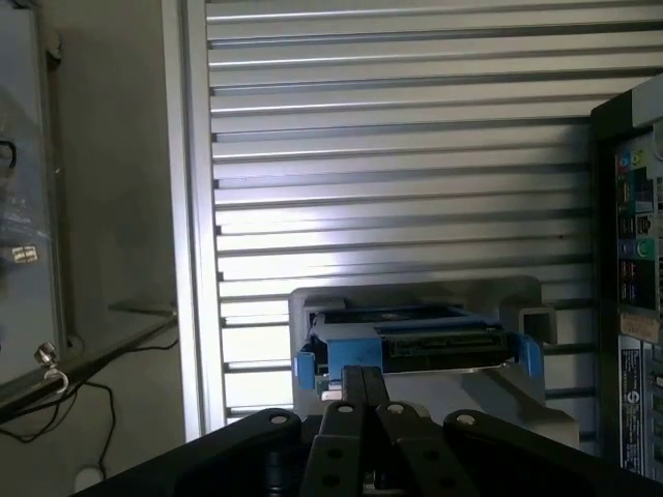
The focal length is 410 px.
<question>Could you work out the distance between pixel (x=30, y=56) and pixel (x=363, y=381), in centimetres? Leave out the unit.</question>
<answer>135.1</answer>
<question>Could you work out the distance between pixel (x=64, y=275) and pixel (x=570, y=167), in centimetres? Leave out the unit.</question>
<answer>129.3</answer>
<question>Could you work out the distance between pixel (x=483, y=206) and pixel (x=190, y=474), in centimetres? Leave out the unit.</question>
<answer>32.4</answer>
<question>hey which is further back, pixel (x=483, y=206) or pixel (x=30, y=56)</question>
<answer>pixel (x=30, y=56)</answer>
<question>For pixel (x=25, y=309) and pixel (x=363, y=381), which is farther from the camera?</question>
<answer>pixel (x=25, y=309)</answer>
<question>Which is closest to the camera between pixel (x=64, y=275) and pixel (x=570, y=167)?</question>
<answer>pixel (x=570, y=167)</answer>
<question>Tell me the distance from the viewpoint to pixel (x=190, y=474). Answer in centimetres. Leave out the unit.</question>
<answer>8.0</answer>
